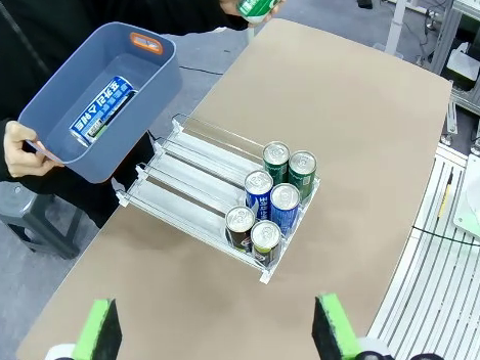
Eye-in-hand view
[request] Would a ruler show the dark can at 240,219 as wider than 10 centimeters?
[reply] No.
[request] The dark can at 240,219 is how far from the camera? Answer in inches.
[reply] 25.1 inches.
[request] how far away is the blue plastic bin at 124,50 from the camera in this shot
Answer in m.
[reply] 0.723 meters.
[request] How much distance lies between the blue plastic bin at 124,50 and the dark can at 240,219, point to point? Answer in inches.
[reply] 16.8 inches.
